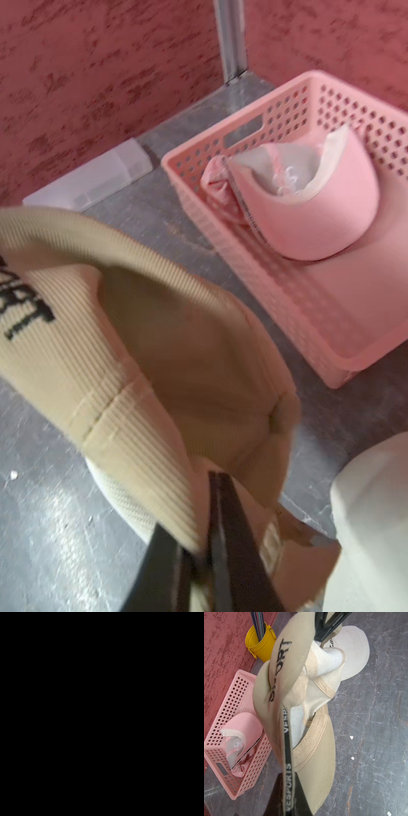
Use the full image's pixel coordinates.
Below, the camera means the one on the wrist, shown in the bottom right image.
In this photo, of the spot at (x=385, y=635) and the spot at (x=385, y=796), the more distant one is the spot at (x=385, y=635).
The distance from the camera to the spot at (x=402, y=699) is 31.4 cm.
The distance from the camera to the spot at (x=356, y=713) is 33.6 cm.
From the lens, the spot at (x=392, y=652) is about 34.1 cm away.
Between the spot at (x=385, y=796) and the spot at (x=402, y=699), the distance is 21.1 cm.
